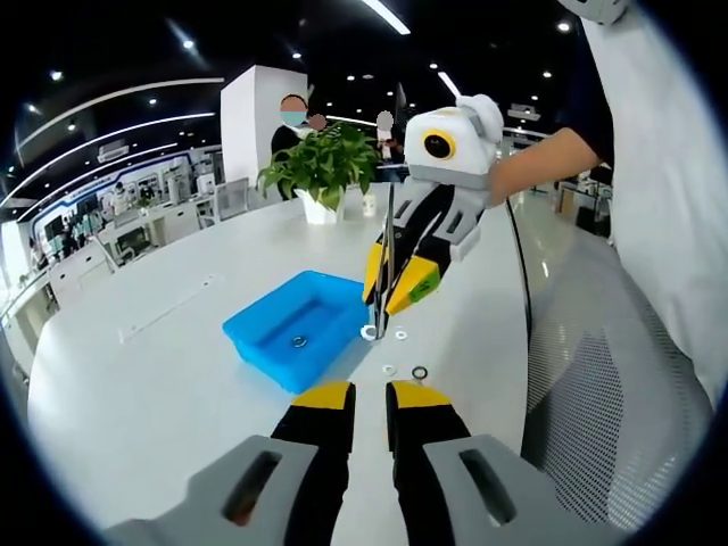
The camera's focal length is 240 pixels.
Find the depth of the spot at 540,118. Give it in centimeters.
Close to 367 cm.
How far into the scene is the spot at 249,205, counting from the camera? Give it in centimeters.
It's roughly 244 cm from the lens.
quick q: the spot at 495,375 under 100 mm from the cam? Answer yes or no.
No
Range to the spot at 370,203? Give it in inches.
The camera is 33 in from the spot at 370,203.
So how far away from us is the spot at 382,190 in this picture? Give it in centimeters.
It's roughly 147 cm from the lens.
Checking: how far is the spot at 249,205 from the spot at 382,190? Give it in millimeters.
roughly 1770 mm
